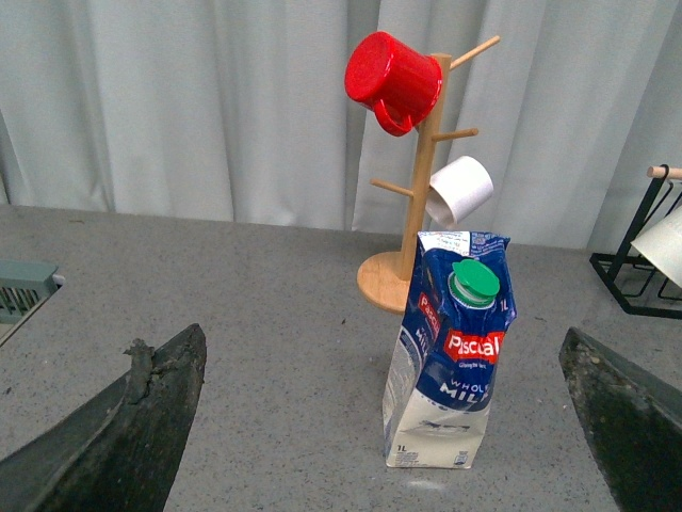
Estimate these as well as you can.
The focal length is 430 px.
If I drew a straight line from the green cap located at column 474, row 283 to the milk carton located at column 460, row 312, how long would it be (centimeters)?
It's about 2.0 cm.

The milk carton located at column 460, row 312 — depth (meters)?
0.272 m from the camera.

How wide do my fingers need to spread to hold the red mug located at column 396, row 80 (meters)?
Around 0.093 m across.

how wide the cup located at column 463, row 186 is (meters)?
Maybe 0.062 m.

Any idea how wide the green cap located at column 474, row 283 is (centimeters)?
About 3.0 cm, judging by the image.

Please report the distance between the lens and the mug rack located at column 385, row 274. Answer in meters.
0.594 m from the camera.

